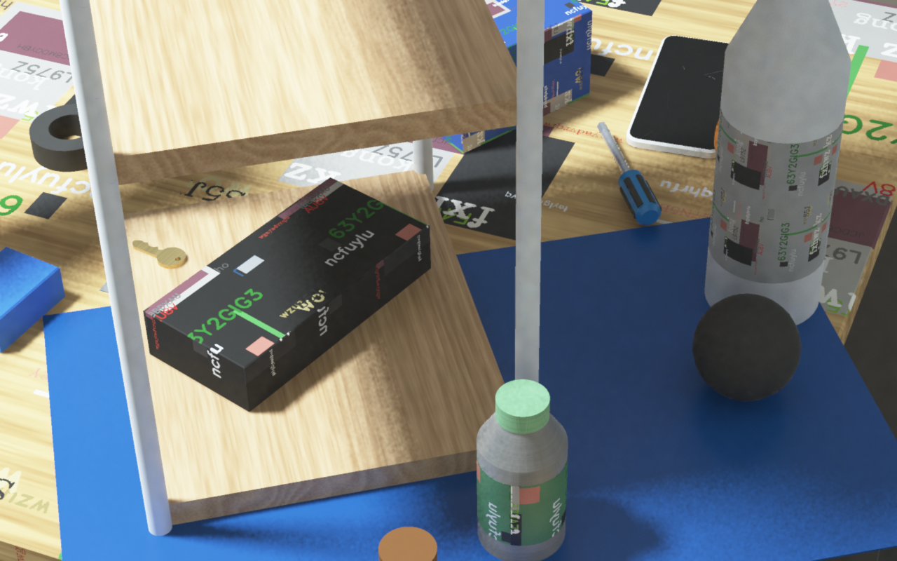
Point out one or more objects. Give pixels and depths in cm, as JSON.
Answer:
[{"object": "screwdriver", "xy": [632, 184], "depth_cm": 136.6}, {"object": "ball", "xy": [746, 347], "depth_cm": 117.8}]

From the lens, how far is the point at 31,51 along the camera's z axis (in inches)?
60.95

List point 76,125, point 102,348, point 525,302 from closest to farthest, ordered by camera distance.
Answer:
point 525,302 → point 102,348 → point 76,125

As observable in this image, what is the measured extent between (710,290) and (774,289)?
2.00 inches

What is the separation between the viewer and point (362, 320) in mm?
1258

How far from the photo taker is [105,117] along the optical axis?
3.143 feet

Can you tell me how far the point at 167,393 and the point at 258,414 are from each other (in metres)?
0.061

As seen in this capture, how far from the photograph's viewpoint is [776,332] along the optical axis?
1.183 meters

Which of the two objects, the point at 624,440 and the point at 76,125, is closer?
the point at 624,440

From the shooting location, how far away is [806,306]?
1272 millimetres

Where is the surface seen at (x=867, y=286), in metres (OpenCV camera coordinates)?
(0.379, 0.005, 1.761)

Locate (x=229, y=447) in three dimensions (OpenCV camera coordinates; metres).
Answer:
(-0.132, 0.101, 1.174)

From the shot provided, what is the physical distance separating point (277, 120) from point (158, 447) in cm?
21.8

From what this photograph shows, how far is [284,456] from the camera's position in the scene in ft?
3.831

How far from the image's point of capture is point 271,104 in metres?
1.012

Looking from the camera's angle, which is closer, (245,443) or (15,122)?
(245,443)

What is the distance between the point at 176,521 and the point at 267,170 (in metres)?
0.352

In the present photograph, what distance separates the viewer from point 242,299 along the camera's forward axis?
4.007 ft
